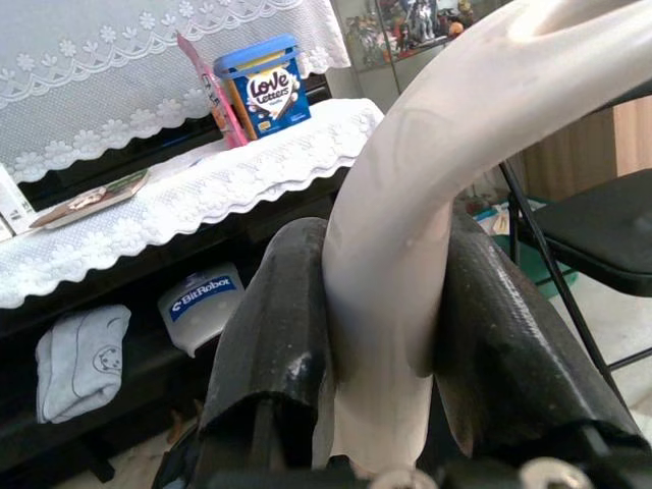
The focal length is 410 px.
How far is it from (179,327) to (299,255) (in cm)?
80.6

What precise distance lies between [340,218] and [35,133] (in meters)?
1.088

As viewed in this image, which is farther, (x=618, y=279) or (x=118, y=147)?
(x=118, y=147)

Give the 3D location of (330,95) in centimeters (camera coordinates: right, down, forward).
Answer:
(1.0, -36.7, 104.1)

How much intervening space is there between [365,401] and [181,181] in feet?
2.466

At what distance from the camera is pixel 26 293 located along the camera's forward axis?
28.92 inches

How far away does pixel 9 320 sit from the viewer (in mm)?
746

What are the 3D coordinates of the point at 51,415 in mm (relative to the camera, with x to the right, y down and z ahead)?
(-489, 317, 711)

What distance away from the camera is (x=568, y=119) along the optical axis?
0.067 metres

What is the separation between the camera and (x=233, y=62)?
786 millimetres

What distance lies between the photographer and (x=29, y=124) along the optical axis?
89.2 cm

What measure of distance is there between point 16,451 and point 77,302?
307mm

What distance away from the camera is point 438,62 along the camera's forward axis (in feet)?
0.222

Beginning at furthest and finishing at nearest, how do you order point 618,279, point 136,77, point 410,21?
1. point 410,21
2. point 136,77
3. point 618,279

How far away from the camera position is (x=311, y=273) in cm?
6.4

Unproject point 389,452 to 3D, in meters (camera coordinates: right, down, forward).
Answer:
(0.015, 0.050, 0.093)

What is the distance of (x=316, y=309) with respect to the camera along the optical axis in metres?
0.058

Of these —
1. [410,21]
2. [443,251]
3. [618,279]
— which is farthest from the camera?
[410,21]

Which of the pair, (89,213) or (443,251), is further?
(89,213)

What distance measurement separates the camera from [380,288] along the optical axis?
62 mm

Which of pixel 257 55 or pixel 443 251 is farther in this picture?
pixel 257 55

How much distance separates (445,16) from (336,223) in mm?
1376

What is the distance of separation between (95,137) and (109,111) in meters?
0.069
